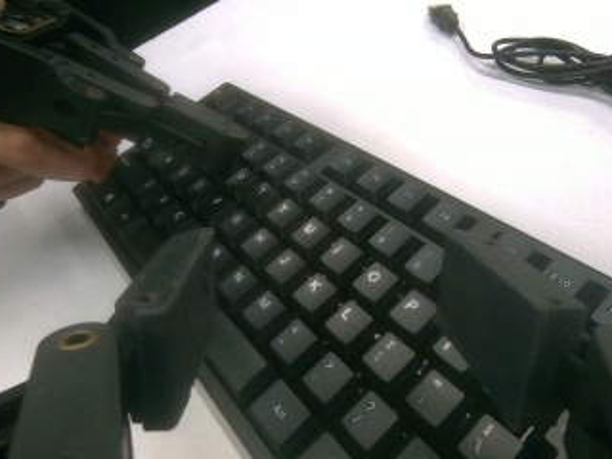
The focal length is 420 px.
1. distance from camera to the point at 502,65? Tell me briefly.
The point at 502,65 sits 258 millimeters from the camera.
2. Find the difference in distance from the camera, the point at 21,314 versus the point at 238,314. Use a full sentence.
The camera's distance to the point at 21,314 is greater than its distance to the point at 238,314 by 47 millimeters.
3. Let me check the distance from the point at 255,217 to the point at 502,65. Use a full sentence.
The straight-line distance between the point at 255,217 and the point at 502,65 is 182 millimeters.
4. Say which is more distant from the camera: the point at 343,33 or the point at 255,217. Use a full sentence.
Ranking the point at 343,33 and the point at 255,217 by depth, the farther comes out as the point at 343,33.
5. Is the point at 4,199 less than 90 millimeters from the camera?
No.
